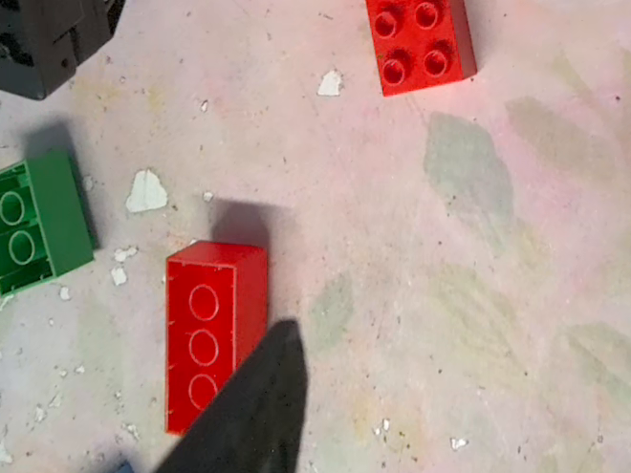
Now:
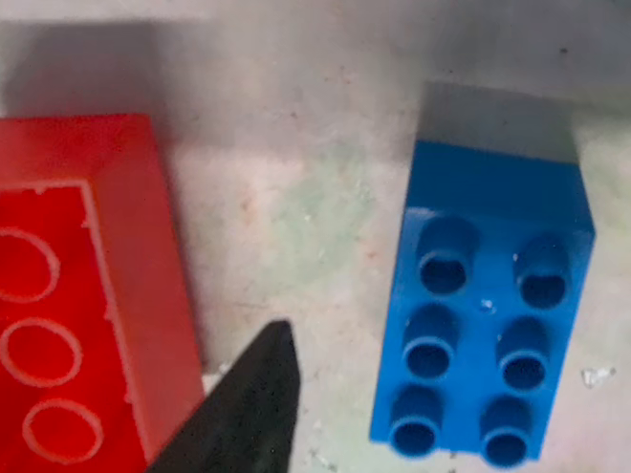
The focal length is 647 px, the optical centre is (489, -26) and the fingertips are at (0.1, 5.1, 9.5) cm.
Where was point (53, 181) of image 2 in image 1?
[224, 264]
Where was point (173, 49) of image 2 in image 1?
[280, 220]
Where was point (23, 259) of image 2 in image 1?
[207, 299]
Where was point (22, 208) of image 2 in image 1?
[211, 275]
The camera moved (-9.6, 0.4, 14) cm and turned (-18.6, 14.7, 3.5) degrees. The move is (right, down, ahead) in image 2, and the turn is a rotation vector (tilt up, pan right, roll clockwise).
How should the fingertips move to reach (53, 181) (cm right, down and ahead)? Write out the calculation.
In image 1: (224, 264)
Lens distortion: small, but non-square pixels can throw off triangulation
Depth ≈ 9.6 cm
Right of the camera ≈ -6.5 cm
Down from the camera ≈ 2.9 cm
From the fingertips = (right, down, depth) - fingertips = (-6.5, 2.9, 9.6) - (0.1, 5.1, 9.5) = (-6.6, -2.2, 0.1) cm
Between the fingers? no
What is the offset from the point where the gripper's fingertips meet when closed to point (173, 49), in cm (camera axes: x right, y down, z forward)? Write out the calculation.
In image 1: (280, 220)
Lens distortion: small, but non-square pixels can throw off triangulation
Depth ≈ 11.5 cm
Right of the camera = (x - centre x) · depth / focal length = (173 - 489) · 11.5 / 647 = -5.6 cm
Down from the camera = (y - centre y) · depth / focal length = (49 - (-26)) · 11.5 / 647 = 1.3 cm
From the fingertips = (right, down, depth) - fingertips = (-5.6, 1.3, 11.5) - (0.1, 5.1, 9.5) = (-5.7, -3.8, 2.0) cm
Between the fingers? no
